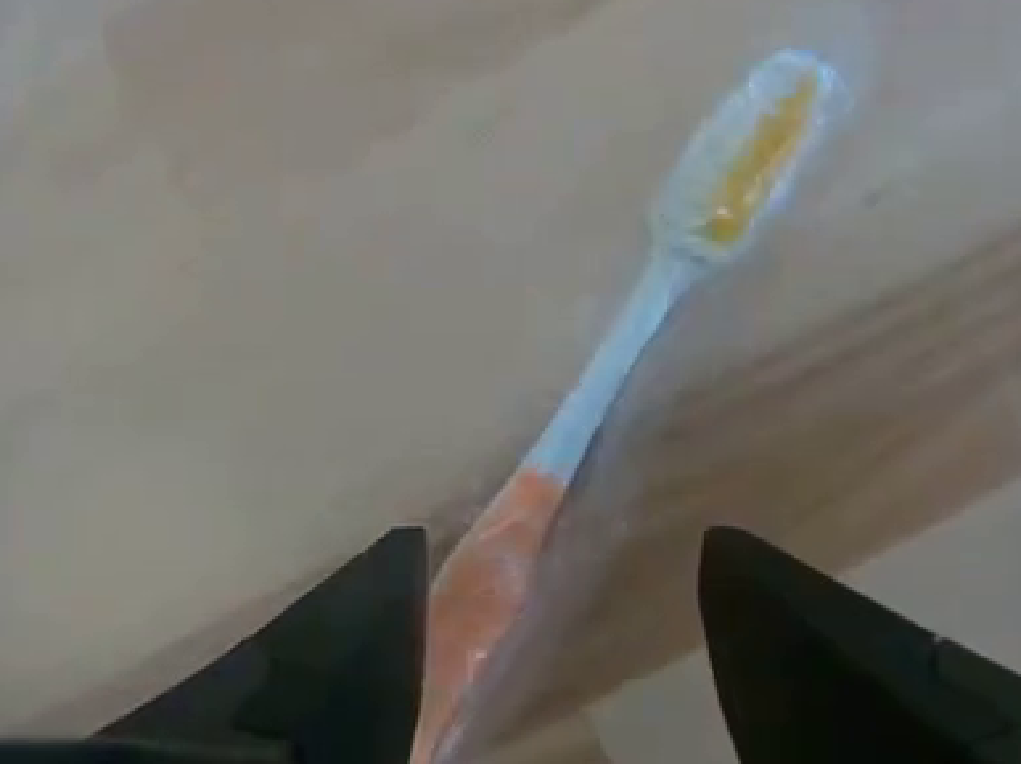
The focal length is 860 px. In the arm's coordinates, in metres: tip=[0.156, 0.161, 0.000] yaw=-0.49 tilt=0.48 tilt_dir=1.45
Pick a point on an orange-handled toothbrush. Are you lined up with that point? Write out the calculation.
Orange-handled toothbrush: pixel (667, 289)
Going straight down, the gripper lands at: (586, 545)
Gap right in the picture ≈ 0.012 m
Gap up in the picture ≈ 0.035 m
Picture right, in the arm's axes = (cos(yaw), sin(yaw)) = (cos(-0.49), sin(-0.49)) = (0.882, -0.471)
Picture up, in the arm's axes = (-sin(yaw), cos(yaw)) = (0.471, 0.882)
Move = gap right * picture right + gap up * picture up = 0.012 * (0.882, -0.471) + 0.035 * (0.471, 0.882) = (0.027, 0.025) m
New position = tip + move = (0.156, 0.161) + (0.027, 0.025) = (0.183, 0.186) m
Length of the move = sqrt(0.027^2 + 0.025^2) = 0.037 m
Lined up (within 0.02 m)? 0.037 >= 0.02, so no
